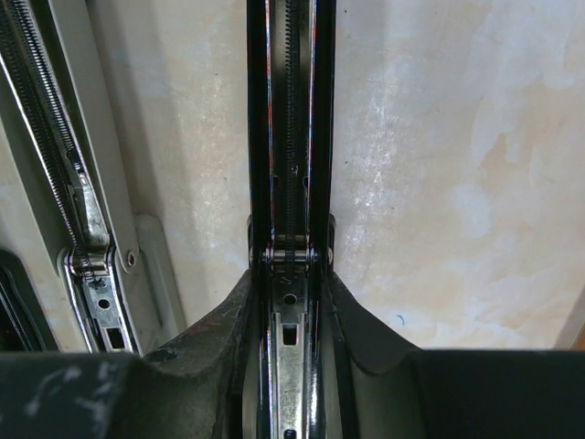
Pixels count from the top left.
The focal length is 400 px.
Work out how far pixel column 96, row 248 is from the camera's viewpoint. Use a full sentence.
The scene depth at pixel column 96, row 248 is 5.3 inches.
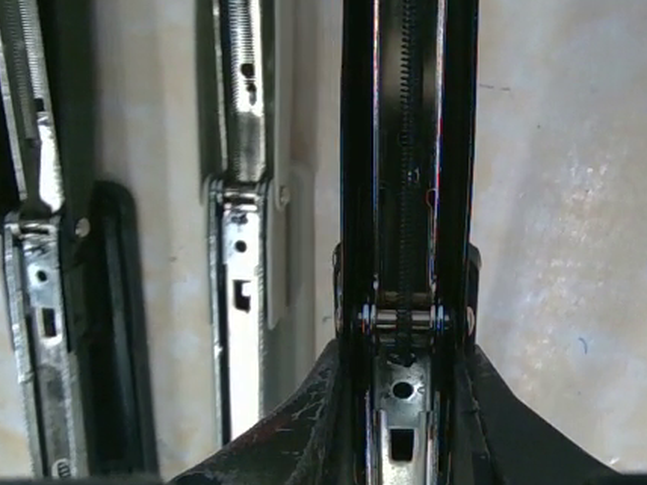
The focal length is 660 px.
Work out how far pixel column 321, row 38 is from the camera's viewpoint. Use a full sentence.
The scene depth at pixel column 321, row 38 is 8.1 inches.
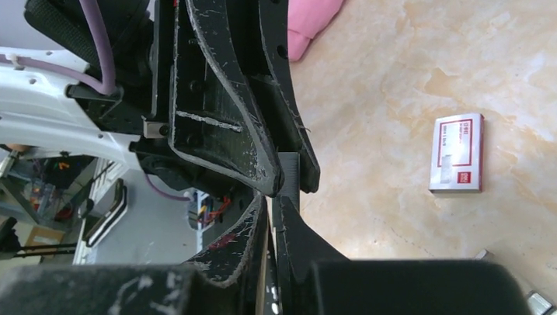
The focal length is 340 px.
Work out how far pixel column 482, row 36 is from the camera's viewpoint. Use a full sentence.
The scene depth at pixel column 482, row 36 is 12.7 inches.
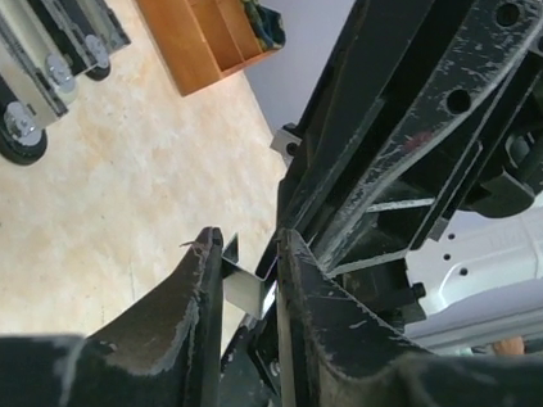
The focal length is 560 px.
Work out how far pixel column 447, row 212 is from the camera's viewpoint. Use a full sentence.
The scene depth at pixel column 447, row 212 is 8.9 inches.
